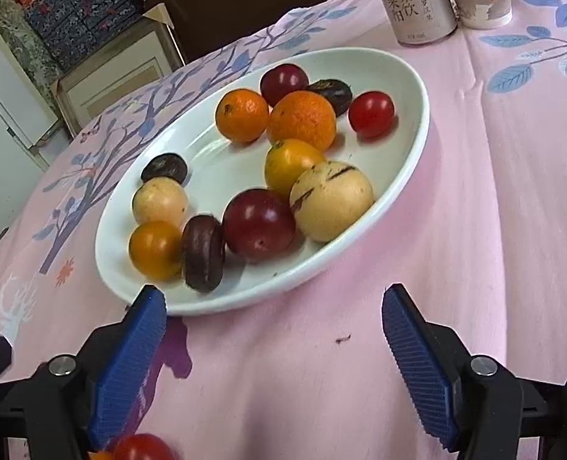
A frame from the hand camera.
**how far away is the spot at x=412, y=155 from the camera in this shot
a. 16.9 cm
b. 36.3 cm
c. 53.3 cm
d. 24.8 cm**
a.

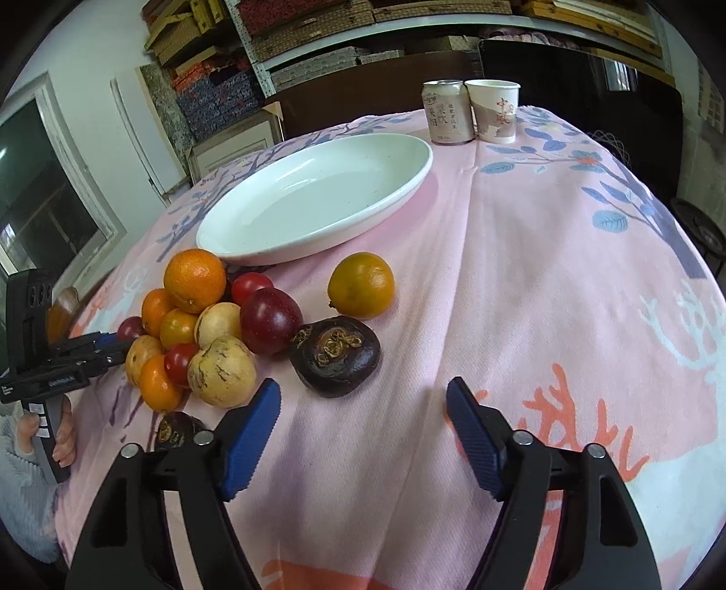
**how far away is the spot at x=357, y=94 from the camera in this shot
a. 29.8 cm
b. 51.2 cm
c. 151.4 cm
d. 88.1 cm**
d.

